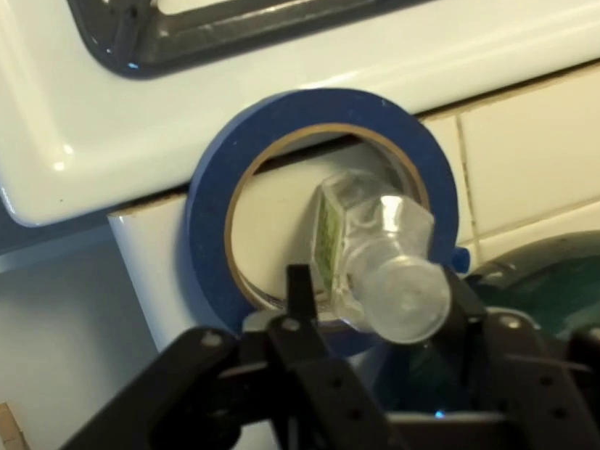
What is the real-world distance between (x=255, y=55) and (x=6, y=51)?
90mm

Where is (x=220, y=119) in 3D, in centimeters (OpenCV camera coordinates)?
(-3.1, -4.2, 21.0)

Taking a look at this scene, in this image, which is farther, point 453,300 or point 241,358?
point 453,300

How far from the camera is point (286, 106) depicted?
0.193m

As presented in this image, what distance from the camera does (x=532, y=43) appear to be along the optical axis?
0.234 meters

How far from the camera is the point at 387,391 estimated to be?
221 mm

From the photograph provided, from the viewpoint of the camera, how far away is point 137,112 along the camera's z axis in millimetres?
202

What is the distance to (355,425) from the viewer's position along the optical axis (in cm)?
8.5

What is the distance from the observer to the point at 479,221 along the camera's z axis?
0.248 metres

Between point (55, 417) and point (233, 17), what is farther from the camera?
point (55, 417)

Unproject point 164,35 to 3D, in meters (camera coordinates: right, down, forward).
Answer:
(-0.050, -0.069, 0.195)

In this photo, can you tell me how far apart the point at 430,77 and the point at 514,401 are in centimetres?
16.1

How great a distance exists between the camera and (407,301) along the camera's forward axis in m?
0.146

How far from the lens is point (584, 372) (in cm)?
11.8

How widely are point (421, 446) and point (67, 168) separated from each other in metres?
0.164

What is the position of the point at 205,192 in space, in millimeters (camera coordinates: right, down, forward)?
(-35, -12, 194)

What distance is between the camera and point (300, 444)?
101mm

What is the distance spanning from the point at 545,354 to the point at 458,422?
0.029m

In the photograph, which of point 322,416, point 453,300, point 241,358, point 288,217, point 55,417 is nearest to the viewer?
point 322,416

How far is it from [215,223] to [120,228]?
0.044 meters

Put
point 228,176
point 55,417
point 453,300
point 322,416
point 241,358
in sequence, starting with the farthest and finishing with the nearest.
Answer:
point 55,417 > point 228,176 > point 453,300 > point 241,358 > point 322,416

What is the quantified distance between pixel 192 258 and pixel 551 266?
137 mm
